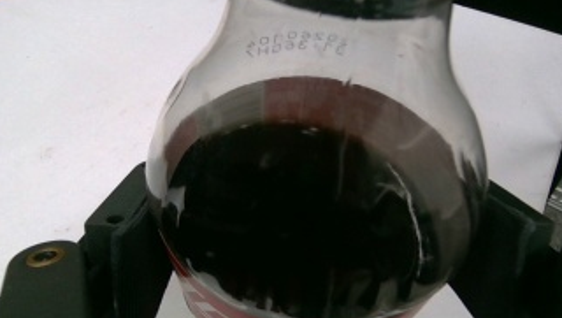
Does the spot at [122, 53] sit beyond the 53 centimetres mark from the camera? no
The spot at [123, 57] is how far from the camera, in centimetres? Somewhere near 31.6 centimetres.
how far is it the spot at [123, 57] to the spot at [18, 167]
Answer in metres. roughly 0.128 metres
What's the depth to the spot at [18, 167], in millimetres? Approximately 231 millimetres.
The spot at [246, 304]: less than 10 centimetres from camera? yes
